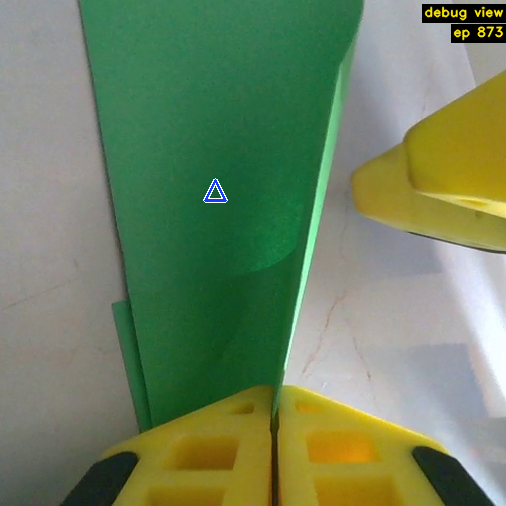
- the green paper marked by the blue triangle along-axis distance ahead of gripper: 2 inches
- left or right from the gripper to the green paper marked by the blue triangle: left
